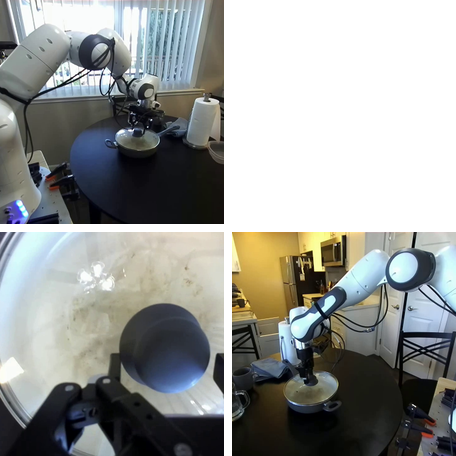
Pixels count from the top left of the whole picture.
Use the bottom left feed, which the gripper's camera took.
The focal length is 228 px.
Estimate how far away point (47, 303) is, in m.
0.24
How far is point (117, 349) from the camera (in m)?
0.27
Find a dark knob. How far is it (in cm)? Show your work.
Pixel: (171, 354)
Edges: (124, 328), (207, 367)
Size in pixels = √((207 - 124)² + (367 - 328)²) = 92 px
Physical size ≈ 6.4 cm
Distance = focal length × physical size / size in pixels = 228 × 6.4 / 92 = 15.9 cm
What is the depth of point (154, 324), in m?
0.15
